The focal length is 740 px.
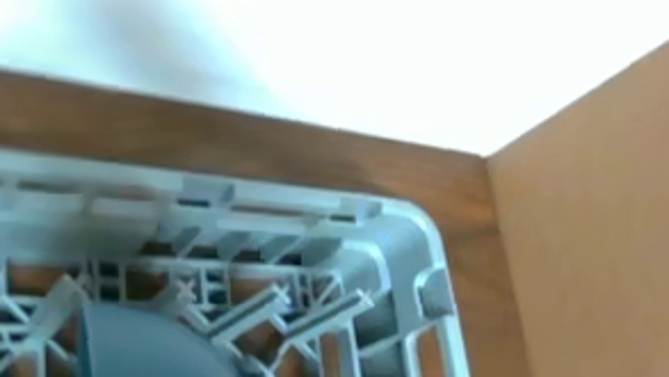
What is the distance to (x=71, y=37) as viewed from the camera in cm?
43.0

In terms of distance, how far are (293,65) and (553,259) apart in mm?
257

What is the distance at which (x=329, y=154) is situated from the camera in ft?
1.865

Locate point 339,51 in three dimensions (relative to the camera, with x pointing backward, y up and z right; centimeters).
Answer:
(-49.1, 8.7, 0.1)

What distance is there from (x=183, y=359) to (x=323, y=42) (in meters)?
0.321

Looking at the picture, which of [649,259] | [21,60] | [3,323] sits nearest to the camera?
[3,323]

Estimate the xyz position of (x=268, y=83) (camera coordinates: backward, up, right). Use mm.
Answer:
(-510, 70, -46)

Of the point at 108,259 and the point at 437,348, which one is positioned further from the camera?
the point at 437,348

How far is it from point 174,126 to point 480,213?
273mm

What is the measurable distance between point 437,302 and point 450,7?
0.178 meters

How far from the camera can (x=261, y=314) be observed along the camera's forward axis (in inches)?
17.13

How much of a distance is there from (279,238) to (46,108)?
0.166 metres

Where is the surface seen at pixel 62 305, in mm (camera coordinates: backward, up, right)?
(-362, -59, -139)

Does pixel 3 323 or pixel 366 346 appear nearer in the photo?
pixel 3 323

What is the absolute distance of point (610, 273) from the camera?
0.547 meters

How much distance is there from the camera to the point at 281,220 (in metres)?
0.421

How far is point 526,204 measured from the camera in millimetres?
622

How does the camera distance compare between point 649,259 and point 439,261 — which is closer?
point 439,261

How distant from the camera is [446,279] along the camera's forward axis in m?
0.436

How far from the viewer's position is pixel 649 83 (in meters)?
0.548

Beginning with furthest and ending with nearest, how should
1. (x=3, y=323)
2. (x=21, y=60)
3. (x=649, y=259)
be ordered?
1. (x=649, y=259)
2. (x=21, y=60)
3. (x=3, y=323)

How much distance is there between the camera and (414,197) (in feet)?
1.963

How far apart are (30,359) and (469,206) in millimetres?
382
